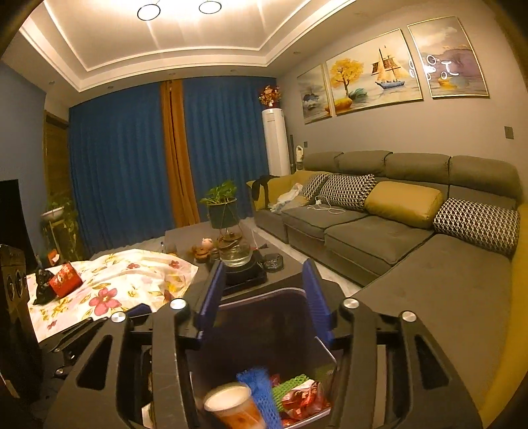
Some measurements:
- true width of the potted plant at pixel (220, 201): 18.9 cm
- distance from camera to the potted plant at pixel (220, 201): 122.1 cm
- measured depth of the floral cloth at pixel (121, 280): 32.6 cm
